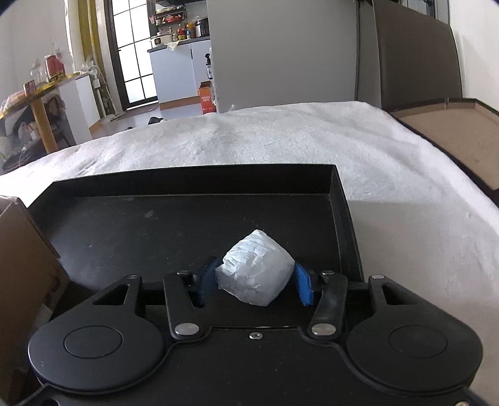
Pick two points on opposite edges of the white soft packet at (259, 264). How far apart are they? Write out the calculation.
Real size ≈ 3.6 cm
Endpoints: (234, 295), (277, 243)
Apparent size = √((277 - 234)² + (295 - 243)²) = 67 px
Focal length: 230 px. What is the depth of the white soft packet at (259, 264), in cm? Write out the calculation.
Distance = focal length · real size / apparent size = 230 · 3.6 / 67 = 12.4 cm
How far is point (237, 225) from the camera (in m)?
0.202
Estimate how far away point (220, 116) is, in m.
0.473
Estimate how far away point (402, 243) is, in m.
0.166
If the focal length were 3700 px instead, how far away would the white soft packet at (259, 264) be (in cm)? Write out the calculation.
Distance = focal length · real size / apparent size = 3700 · 3.6 / 67 = 198.8 cm
